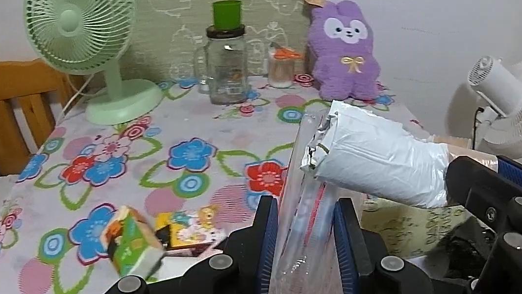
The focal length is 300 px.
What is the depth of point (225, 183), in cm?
36.6
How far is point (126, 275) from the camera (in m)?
0.22
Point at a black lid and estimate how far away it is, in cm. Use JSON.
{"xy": [213, 33], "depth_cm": 47.7}
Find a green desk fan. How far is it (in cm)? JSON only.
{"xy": [80, 4], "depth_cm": 32.0}
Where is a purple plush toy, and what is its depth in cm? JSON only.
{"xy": [347, 70], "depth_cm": 55.1}
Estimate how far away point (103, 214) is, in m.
0.30
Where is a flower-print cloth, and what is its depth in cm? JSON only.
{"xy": [194, 155], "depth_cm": 41.3}
